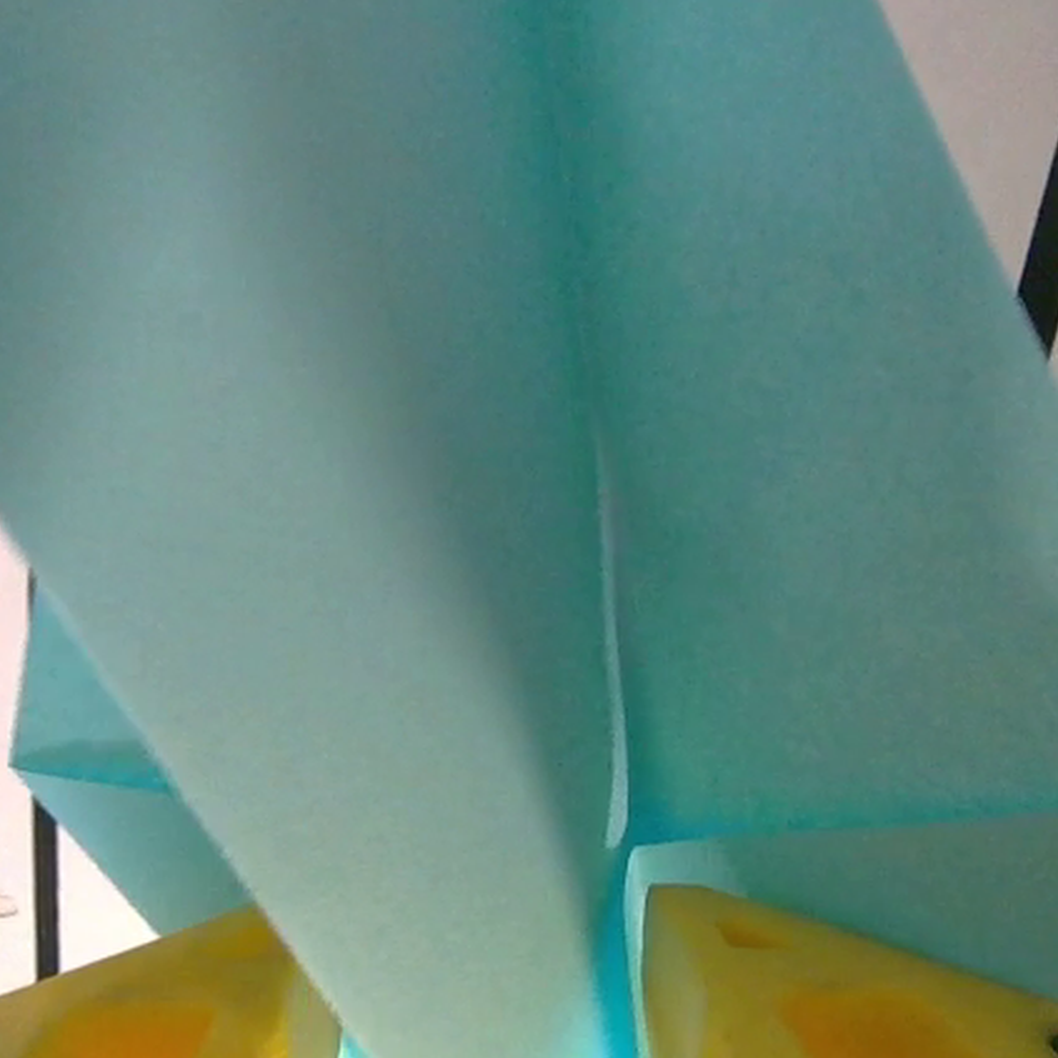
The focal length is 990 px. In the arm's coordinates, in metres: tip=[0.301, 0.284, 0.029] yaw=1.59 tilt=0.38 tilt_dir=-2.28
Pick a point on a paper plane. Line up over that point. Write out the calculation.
Paper plane: at (421, 468)
Where the gripper would land: (488, 942)
Error right in the picture ~ -0.002 m
Error up in the picture ~ 0.046 m
Picture right, in the arm's axes = (cos(yaw), sin(yaw)) = (cos(1.59), sin(1.59)) = (-0.019, 1.000)
Picture up, in the arm's axes = (-sin(yaw), cos(yaw)) = (-1.000, -0.019)
Move = error right * picture right + error up * picture up = -0.002 * (-0.019, 1.000) + 0.046 * (-1.000, -0.019) = (-0.046, -0.003) m
Goal = tip + move = (0.301, 0.284) + (-0.046, -0.003) = (0.255, 0.281) m
Distance to move = sqrt((-0.046)**2 + (-0.003)**2) = 0.046 m
Lined up already (within 0.02 m)? 0.046 >= 0.02, so no
